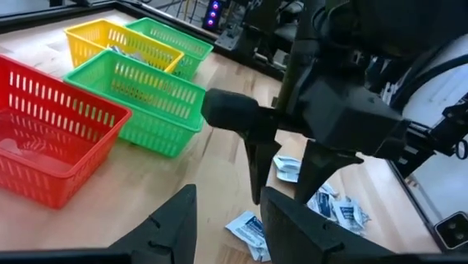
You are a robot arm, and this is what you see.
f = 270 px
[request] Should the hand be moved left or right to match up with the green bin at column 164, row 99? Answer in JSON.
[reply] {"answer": "left"}
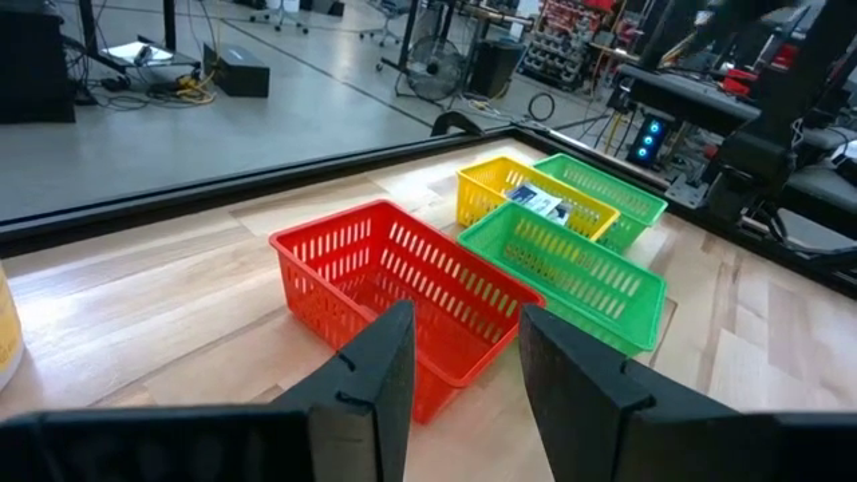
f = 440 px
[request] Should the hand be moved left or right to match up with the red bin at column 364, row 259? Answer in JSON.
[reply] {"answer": "left"}
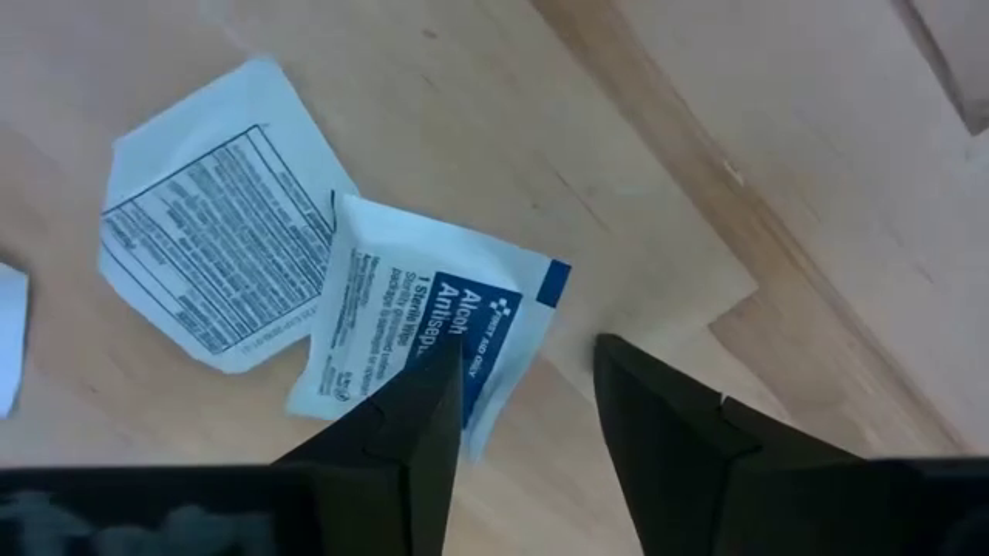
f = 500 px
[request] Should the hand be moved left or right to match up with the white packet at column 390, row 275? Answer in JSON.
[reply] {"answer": "left"}
